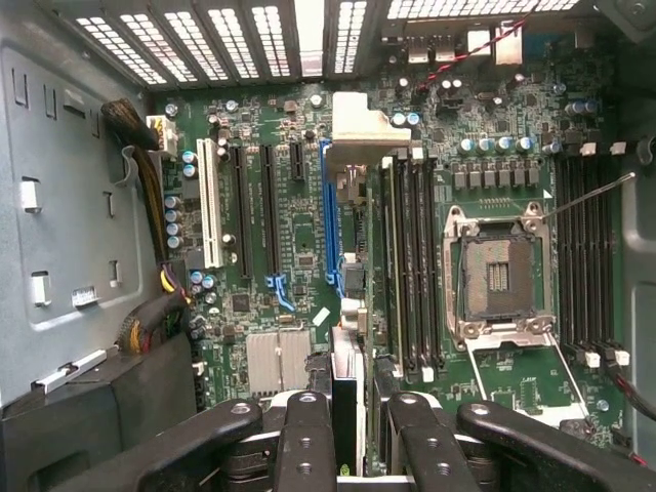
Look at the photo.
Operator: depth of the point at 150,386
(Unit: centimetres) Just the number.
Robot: 20
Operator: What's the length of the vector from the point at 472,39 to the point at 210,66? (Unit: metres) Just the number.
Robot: 0.16
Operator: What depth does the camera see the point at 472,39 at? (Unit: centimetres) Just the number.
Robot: 25
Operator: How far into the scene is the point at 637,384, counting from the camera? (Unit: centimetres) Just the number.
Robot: 28
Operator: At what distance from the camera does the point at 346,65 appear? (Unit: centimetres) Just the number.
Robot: 25
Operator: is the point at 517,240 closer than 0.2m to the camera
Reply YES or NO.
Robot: NO
